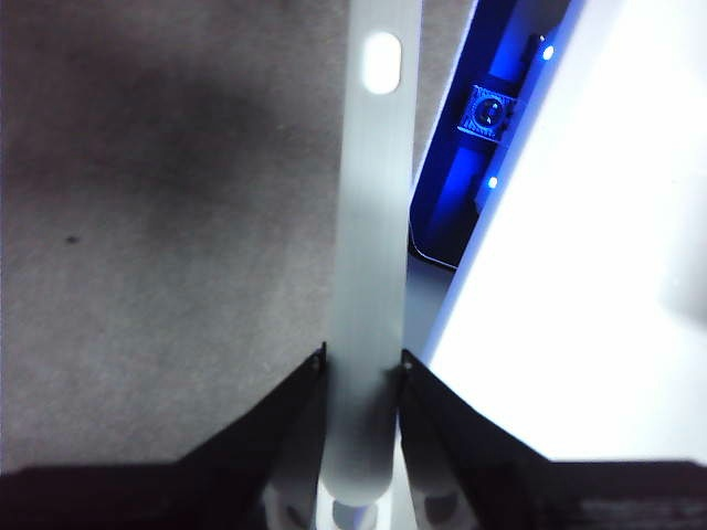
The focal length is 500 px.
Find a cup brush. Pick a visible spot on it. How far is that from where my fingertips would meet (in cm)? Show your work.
Where the fingertips would meet: at (361, 367), depth ≈ 13.3 cm
Cup brush: at (370, 221), depth ≈ 11.3 cm
Forward = object depth - fingertip depth = 11.3 - 13.3 = -2.0 cm
Right of the fingertips ≈ 0.2 cm
Down from the fingertips ≈ -3.7 cm
Distance = sqrt(forward^2 + right^2 + down^2) = sqrt((-2.0)^2 + 0.2^2 + (-3.7)^2) = 4.2 cm
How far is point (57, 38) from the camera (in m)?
0.227
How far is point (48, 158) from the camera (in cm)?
24.1
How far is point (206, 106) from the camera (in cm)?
23.5
